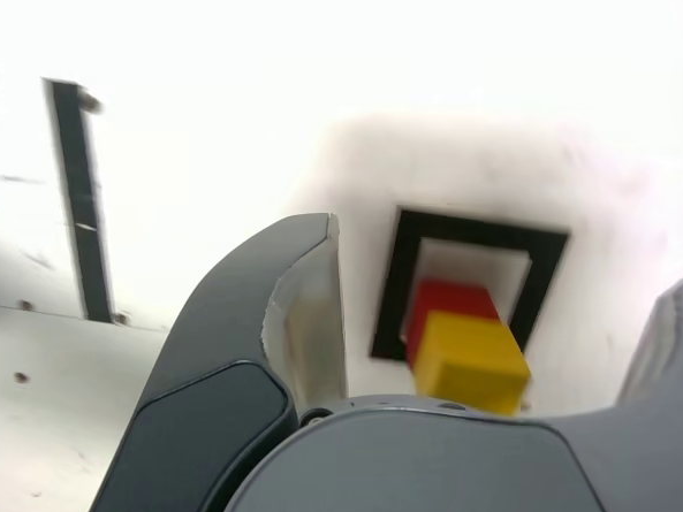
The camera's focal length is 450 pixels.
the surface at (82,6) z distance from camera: 0.212 m
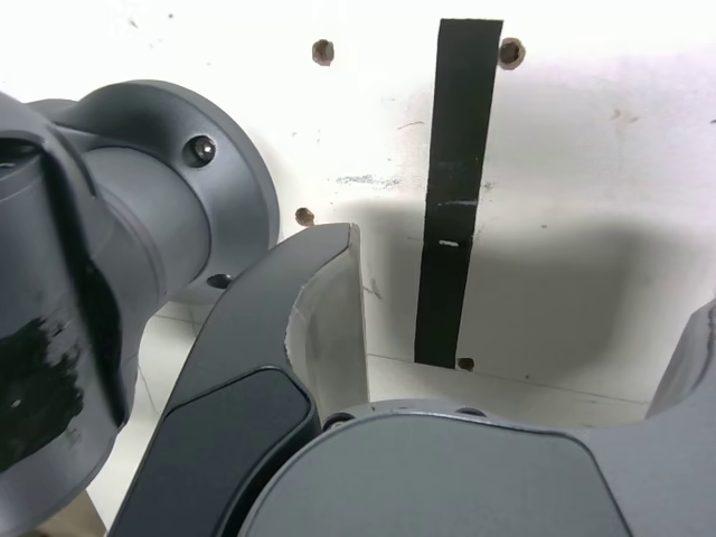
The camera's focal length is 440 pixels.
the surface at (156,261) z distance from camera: 0.152 m
